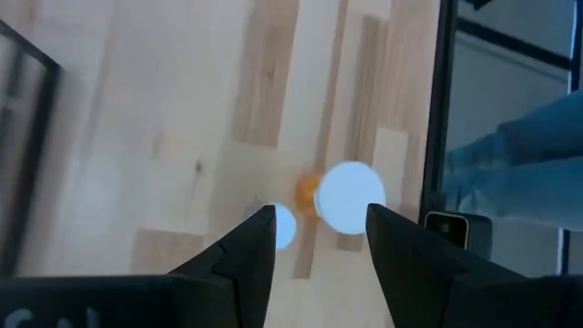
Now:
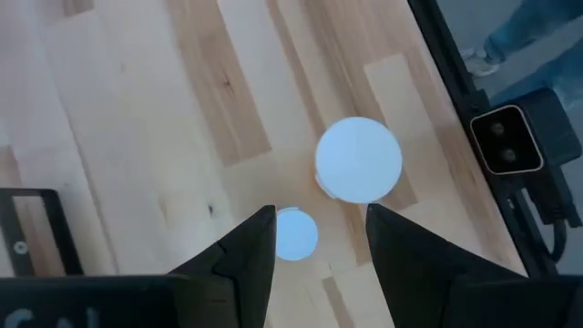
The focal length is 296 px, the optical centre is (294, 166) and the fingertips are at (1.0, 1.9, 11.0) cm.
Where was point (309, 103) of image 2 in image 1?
[324, 128]
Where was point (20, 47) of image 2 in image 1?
out of view
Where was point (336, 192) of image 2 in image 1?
[325, 215]
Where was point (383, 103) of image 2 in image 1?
[376, 164]
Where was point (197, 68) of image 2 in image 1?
[253, 47]
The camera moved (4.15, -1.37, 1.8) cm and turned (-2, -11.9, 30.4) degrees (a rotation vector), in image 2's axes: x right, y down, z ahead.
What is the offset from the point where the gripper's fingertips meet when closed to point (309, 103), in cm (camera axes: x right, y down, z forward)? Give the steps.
Same point in image 1: (324, 128)
Lens distortion: small
Without the rotation = (324, 128) rotated by (2, 11.9, -30.4) degrees = (358, 90)
Disparity in x = 358 - 309 = 49 px
Pixels from centre = 358 - 294 = 64 px
Depth = (focal length * move right - pixels from centre * move ahead) / disparity = (296 * 4.15 - 64 * 1.8) / 49 = (1228.4 - 115.2) / 49 = 1113.2 / 49 = 22.7 cm
Right of the camera = (x - centre x) * depth / focal length = (309 - 294) * 22.7 / 296 = 1.2 cm
Down from the camera = (y - centre y) * depth / focal length = (103 - 166) * 22.7 / 296 = -4.8 cm
From the fingertips = (right, down, depth) - fingertips = (1.2, -4.8, 22.7) - (1.0, 1.9, 11.0) = (0.2, -6.7, 11.7) cm
Would the fingertips close on that exact spot? no
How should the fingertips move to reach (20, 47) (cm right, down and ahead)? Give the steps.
Same point in image 1: out of view, so can't triangulate
Estimated depth ~ 22.2 cm
Right of the camera ~ -20.8 cm
Down from the camera ~ -9.0 cm
From the fingertips = (right, down, depth) - fingertips = (-20.8, -9.0, 22.2) - (1.0, 1.9, 11.0) = (-21.8, -10.9, 11.2) cm
Would the fingertips close on that exact spot? no
